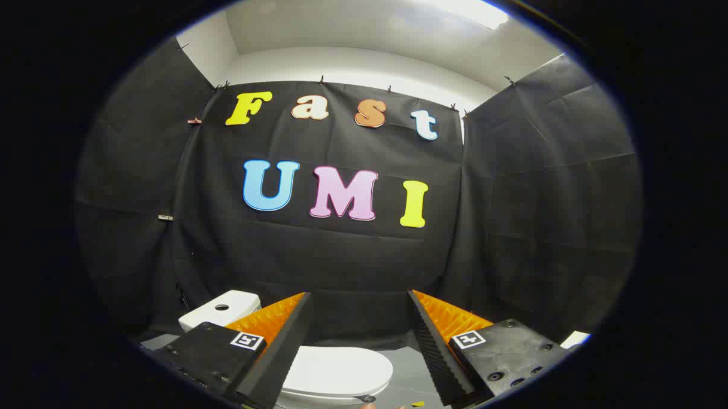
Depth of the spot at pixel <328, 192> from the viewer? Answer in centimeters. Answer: 100.8 cm.
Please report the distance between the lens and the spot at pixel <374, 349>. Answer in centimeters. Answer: 93.1 cm.
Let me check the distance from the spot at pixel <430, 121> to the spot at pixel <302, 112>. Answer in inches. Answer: 33.3 in.
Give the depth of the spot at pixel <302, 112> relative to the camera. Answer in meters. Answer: 1.062 m.
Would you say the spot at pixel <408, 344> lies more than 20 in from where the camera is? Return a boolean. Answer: True
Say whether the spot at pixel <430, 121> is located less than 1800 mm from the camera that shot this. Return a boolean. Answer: True
